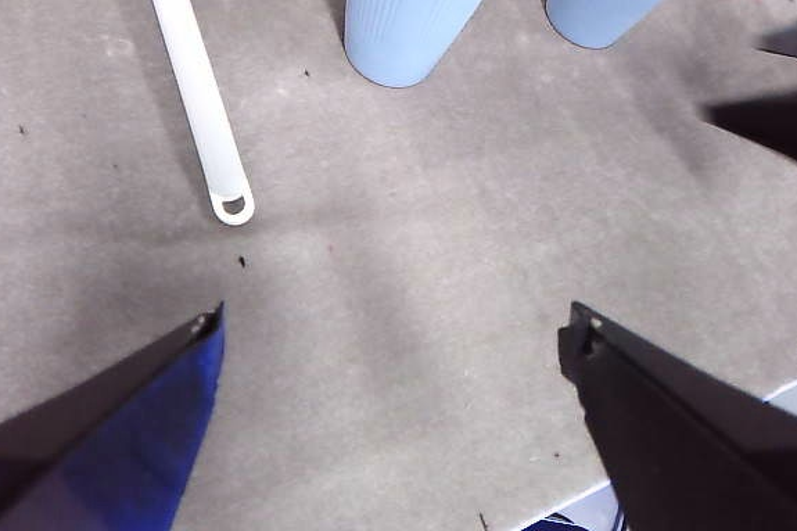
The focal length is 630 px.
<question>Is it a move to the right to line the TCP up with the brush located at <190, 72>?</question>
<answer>No</answer>
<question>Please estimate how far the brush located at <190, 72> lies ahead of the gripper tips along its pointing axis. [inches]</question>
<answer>About 8 in</answer>
